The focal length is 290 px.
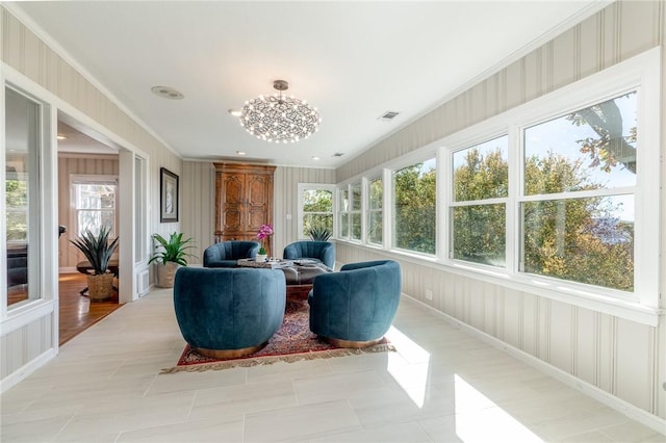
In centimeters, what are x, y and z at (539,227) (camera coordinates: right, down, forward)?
(173, 5, 246)

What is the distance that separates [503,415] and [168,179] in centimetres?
600

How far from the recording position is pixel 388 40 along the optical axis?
2318mm

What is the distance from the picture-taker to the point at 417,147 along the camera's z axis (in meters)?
4.03

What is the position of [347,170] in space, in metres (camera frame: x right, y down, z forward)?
(0.34, -1.23, 7.01)

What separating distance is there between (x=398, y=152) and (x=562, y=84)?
98.9 inches

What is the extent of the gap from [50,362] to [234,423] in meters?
1.83

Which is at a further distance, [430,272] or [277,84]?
[430,272]

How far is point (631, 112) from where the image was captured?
72.7 inches

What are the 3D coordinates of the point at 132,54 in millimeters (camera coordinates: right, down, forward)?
(-1733, -1445, 2531)

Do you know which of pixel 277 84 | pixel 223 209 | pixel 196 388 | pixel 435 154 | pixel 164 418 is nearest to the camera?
pixel 164 418

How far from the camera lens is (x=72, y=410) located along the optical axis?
70.5 inches

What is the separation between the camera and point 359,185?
6.40 metres

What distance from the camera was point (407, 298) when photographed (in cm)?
428

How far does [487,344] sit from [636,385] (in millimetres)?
1101

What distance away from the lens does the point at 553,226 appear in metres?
2.34

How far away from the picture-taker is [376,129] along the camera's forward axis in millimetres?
4629

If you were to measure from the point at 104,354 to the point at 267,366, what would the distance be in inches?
57.9

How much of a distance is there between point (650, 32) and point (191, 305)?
3.49 m

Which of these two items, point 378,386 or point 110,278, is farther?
point 110,278

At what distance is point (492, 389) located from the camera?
2064 mm

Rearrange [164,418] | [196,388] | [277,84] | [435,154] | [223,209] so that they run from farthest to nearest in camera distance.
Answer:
[223,209]
[435,154]
[277,84]
[196,388]
[164,418]

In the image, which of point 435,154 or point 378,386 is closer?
point 378,386
